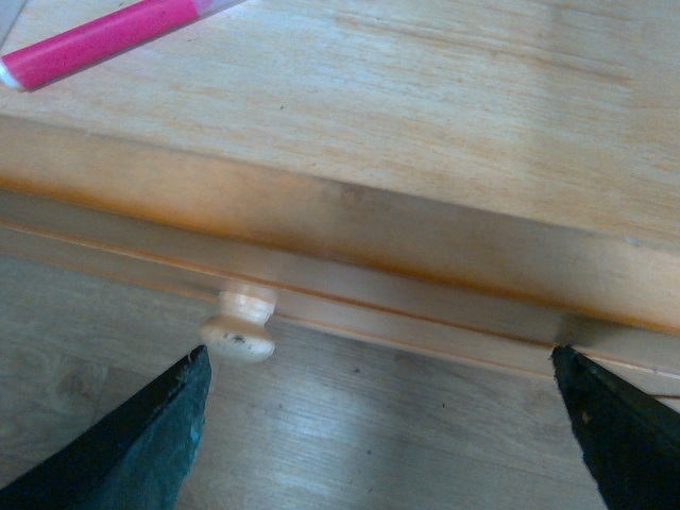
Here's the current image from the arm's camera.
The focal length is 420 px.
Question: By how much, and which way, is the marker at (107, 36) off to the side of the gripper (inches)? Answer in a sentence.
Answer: Laterally, the marker at (107, 36) lies away from the gripper tips by 4.5 inches to the left.

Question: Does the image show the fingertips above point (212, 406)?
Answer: Yes.

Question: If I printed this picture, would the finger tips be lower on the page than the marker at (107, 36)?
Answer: Yes.

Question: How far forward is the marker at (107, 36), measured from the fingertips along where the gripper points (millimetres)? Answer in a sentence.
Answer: The axial distance from the jaws to the marker at (107, 36) is 139 millimetres.

